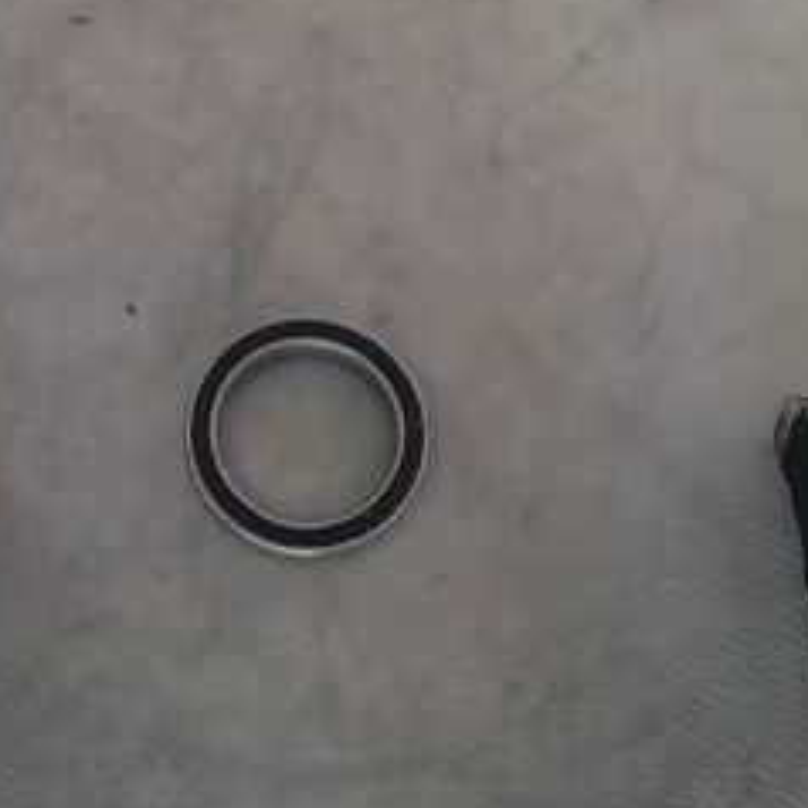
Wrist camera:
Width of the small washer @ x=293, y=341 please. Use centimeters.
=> About 1.9 centimeters.
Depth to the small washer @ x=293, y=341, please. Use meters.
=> About 0.111 meters.
